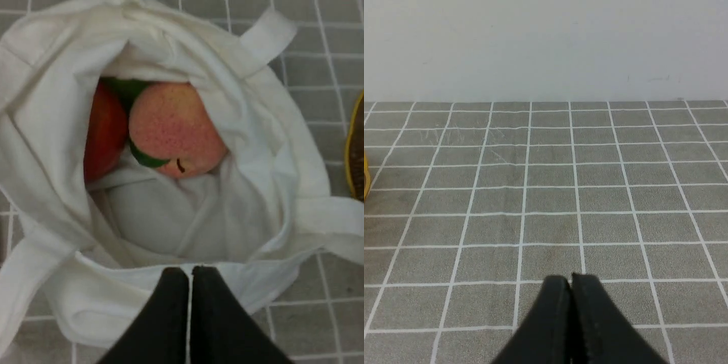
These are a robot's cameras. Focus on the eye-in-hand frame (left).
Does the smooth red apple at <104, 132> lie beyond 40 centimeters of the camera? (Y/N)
N
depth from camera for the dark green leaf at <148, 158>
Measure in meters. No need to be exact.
~0.32 meters
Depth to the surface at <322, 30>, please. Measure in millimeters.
~482 millimeters
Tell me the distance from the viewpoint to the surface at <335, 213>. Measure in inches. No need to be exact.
~11 inches
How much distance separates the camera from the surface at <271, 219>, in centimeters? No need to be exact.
~29 centimeters
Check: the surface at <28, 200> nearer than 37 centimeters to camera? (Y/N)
Y
